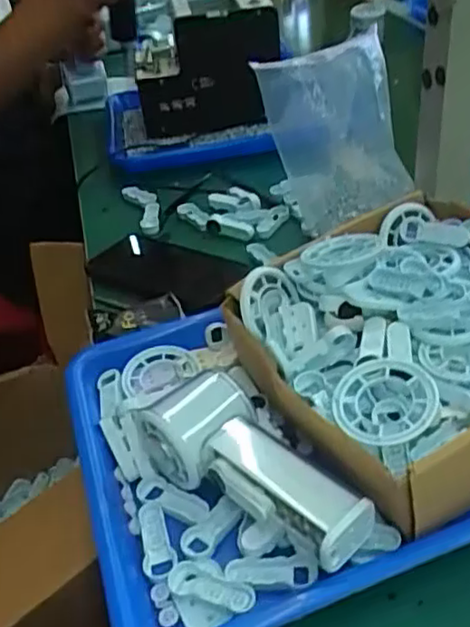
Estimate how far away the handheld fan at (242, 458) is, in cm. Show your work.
Opposite edges: (163, 394), (349, 560)
Actual span ~ 14.6 cm
Apparent span = sqrt((349 - 163)**2 + (560 - 394)**2) = 249 px
Focal length ~ 650 px
Depth = focal length * actual span / apparent span = 650 * 14.6 / 249 = 38.1 cm
